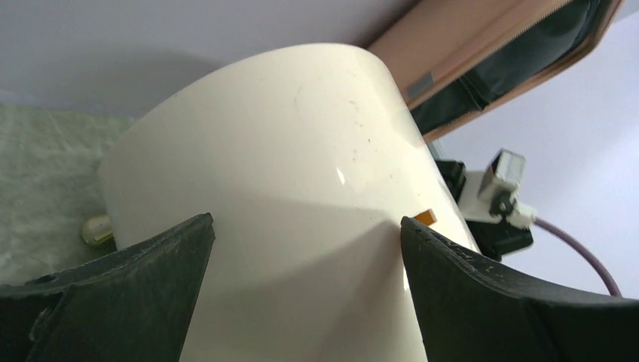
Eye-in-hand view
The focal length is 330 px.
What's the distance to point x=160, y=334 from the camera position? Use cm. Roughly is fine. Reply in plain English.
The distance from the camera to point x=160, y=334 is 10 cm.
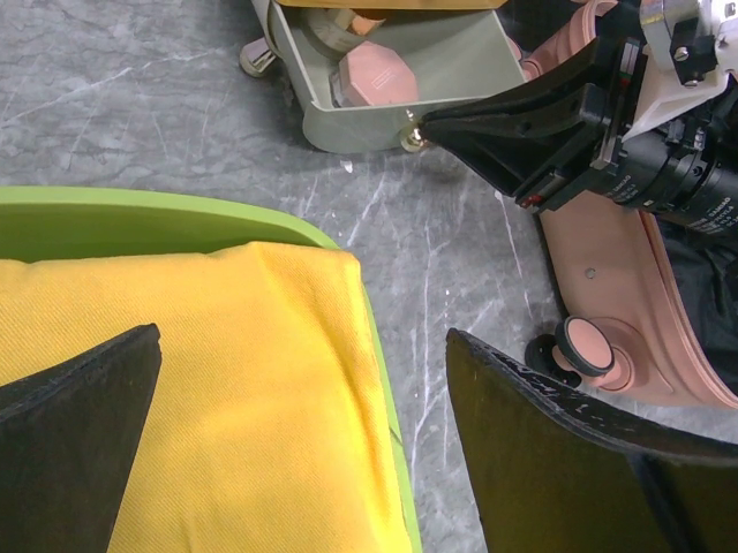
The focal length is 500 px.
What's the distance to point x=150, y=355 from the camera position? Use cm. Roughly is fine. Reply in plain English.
The distance from the camera to point x=150, y=355 is 14 cm.
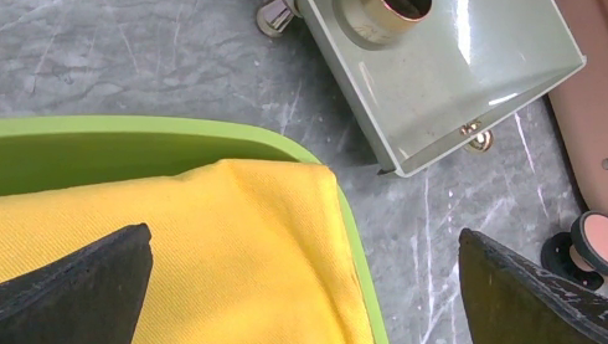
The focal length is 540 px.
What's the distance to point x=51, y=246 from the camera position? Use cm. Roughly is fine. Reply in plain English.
The distance from the camera to point x=51, y=246 is 21 cm.
